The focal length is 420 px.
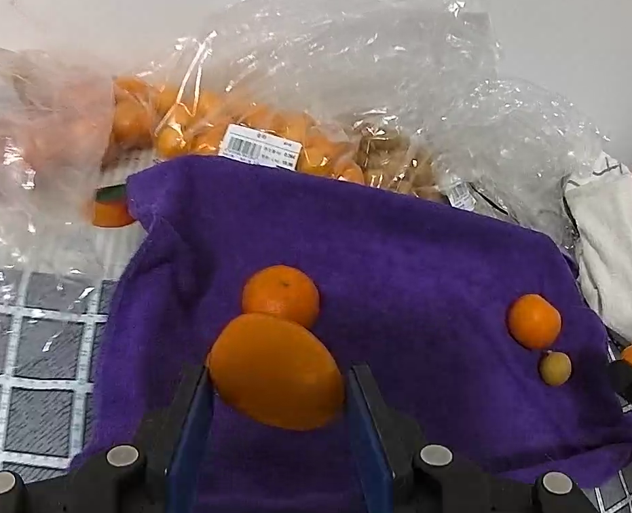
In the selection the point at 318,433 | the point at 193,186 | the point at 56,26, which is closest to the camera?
the point at 318,433

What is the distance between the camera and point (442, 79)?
352mm

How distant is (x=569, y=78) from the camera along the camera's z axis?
1.343 feet

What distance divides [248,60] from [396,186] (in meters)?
0.153

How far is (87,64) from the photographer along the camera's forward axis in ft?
0.961

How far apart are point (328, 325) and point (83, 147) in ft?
0.607

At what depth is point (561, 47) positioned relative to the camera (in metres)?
0.377

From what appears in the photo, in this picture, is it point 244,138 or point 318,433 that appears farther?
point 244,138

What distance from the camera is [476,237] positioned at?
0.325 m

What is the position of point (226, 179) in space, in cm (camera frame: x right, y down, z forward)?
(-5.6, -4.9, 25.7)

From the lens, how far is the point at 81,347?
0.182 m

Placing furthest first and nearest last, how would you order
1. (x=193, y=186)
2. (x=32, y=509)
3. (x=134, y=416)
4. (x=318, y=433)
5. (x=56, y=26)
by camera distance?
(x=56, y=26), (x=193, y=186), (x=318, y=433), (x=134, y=416), (x=32, y=509)

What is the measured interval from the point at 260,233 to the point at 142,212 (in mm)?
81

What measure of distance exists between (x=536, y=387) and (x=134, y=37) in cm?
41.9

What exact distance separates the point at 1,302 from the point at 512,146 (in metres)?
0.445

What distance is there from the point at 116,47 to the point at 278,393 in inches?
12.83

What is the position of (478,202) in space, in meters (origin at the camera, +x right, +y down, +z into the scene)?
(0.144, -0.048, 0.349)

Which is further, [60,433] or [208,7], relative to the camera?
[208,7]

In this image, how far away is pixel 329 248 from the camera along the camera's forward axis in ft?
0.936

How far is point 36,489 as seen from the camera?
6.0 centimetres

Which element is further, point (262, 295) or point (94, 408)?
point (262, 295)

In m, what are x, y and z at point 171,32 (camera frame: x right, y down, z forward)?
(-0.114, -0.184, 0.291)

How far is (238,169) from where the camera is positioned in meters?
0.261
